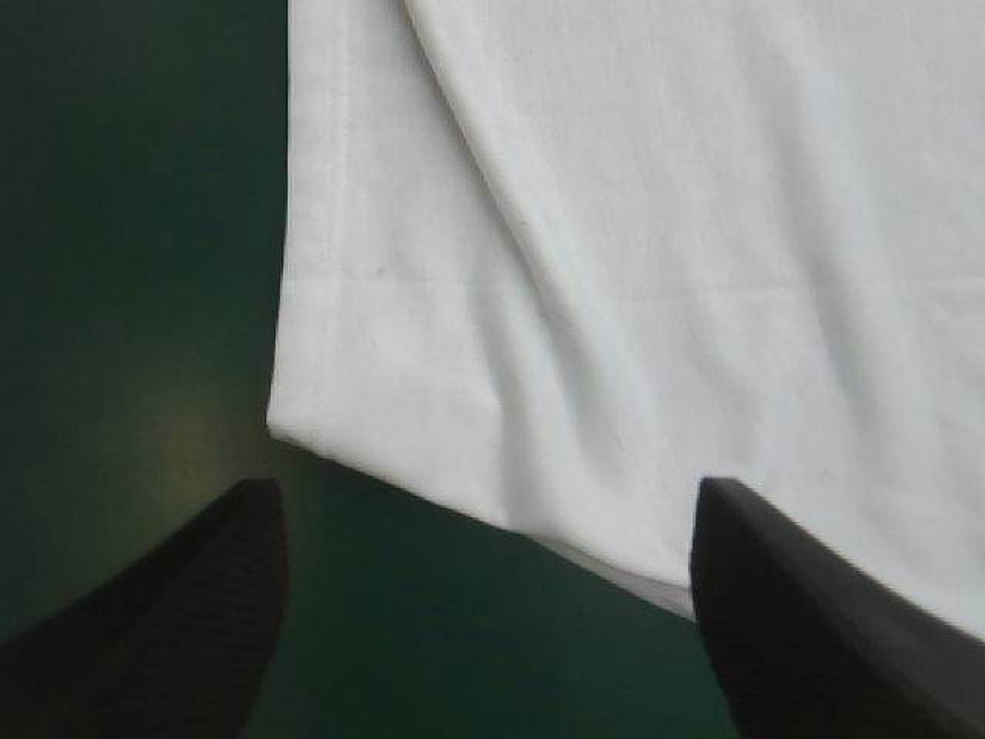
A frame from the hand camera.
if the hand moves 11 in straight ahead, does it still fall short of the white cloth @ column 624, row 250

no

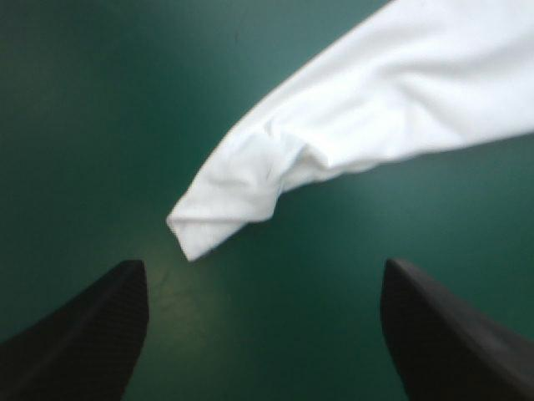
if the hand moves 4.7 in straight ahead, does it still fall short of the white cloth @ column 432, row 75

yes

